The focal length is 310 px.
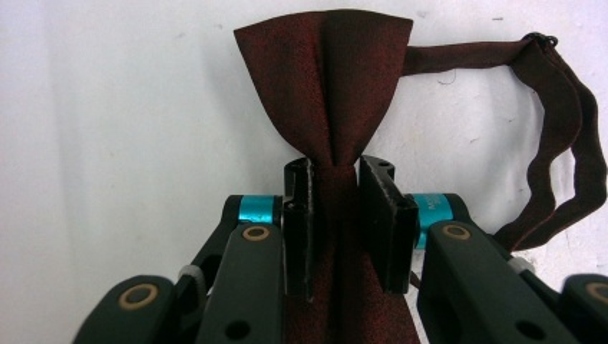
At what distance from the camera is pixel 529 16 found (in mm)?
133

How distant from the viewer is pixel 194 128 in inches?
4.59

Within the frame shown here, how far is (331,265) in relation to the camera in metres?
0.095

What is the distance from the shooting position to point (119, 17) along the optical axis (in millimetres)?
116

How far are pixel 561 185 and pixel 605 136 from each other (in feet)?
0.114

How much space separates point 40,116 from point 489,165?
17.3 cm

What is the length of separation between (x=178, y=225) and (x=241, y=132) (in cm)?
4.1

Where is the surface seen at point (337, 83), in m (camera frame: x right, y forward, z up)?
(0.010, 0.092, 0.026)

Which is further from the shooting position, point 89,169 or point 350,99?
point 89,169

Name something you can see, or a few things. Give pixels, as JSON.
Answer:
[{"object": "dark red bow tie", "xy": [327, 65]}]

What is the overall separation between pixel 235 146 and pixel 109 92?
51mm

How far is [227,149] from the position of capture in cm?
11.7

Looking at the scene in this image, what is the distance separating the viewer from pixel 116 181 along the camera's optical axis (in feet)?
0.373

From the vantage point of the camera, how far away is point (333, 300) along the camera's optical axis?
0.315ft

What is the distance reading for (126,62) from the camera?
0.115 meters

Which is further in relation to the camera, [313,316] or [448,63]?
[448,63]

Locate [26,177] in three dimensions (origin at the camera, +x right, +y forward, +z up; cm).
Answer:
(-10.0, 11.1, -0.2)

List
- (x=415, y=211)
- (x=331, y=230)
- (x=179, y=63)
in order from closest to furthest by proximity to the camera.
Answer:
1. (x=415, y=211)
2. (x=331, y=230)
3. (x=179, y=63)
